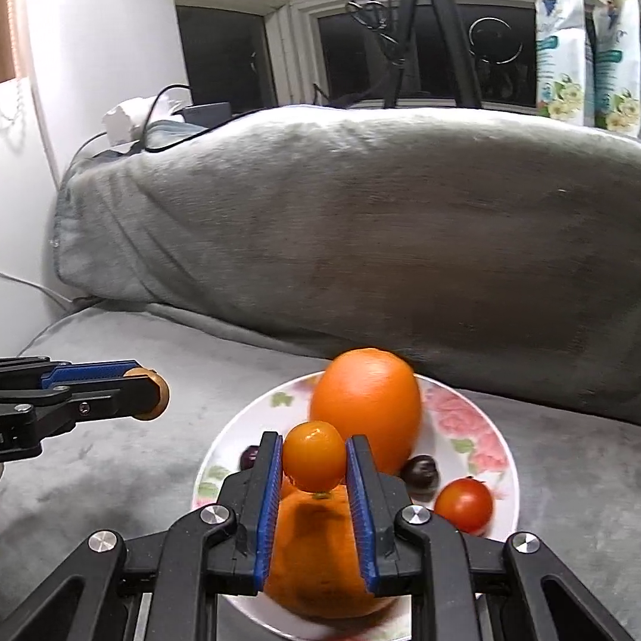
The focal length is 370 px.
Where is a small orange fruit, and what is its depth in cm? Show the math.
Pixel: (314, 450)
Edges: (314, 421), (314, 492)
Apparent size = 492 - 421 = 71 px
True size ≈ 2.4 cm
Depth = focal length · true size / apparent size = 370 · 2.4 / 71 = 12.5 cm
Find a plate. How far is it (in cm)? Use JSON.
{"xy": [463, 442], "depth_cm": 20.2}
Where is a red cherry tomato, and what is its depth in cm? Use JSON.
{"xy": [463, 501], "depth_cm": 14.9}
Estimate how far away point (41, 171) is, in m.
0.38
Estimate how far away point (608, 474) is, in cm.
17.4
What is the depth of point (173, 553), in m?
0.06
